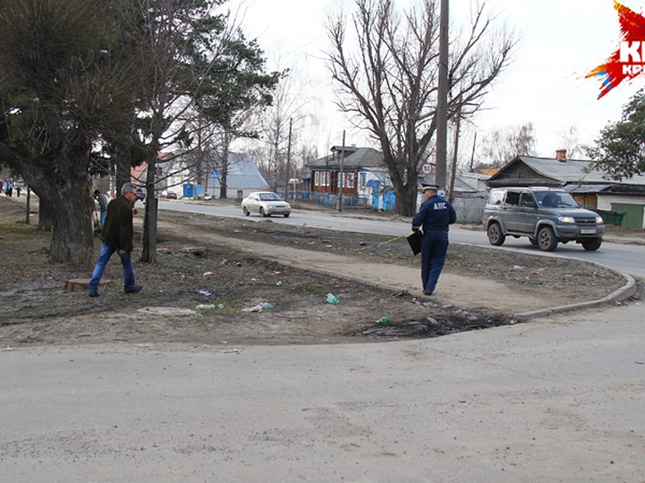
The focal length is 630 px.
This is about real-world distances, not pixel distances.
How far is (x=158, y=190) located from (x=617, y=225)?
3112 cm

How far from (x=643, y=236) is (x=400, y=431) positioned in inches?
1103

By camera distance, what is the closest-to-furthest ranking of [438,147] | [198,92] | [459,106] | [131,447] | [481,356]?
[131,447]
[481,356]
[198,92]
[438,147]
[459,106]

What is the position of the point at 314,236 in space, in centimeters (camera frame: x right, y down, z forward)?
(-32, -17, 2412)

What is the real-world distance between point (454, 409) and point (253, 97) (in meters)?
15.2

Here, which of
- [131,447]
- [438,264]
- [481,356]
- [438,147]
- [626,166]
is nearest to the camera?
[131,447]

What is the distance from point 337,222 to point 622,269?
73.7 feet

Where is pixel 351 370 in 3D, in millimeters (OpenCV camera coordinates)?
(286, 1264, 6195)

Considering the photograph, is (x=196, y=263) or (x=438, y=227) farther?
(x=196, y=263)

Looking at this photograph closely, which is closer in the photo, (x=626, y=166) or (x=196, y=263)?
(x=196, y=263)

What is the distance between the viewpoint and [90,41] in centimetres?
1198

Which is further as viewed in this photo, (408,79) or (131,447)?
(408,79)

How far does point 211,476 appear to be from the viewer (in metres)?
3.78

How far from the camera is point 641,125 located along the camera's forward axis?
33625 mm

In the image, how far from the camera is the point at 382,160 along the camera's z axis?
48.2m

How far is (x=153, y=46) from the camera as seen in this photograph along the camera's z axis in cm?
1305

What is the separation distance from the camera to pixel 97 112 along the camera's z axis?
1177 cm

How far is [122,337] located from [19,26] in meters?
6.65

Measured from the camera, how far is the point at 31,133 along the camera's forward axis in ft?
45.2

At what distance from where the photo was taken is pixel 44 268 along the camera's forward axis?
13547mm

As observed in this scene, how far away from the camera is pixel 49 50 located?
11.6 meters

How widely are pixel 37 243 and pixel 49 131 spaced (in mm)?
7745

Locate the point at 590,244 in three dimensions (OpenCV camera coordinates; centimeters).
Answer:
(846, 9, 1997)
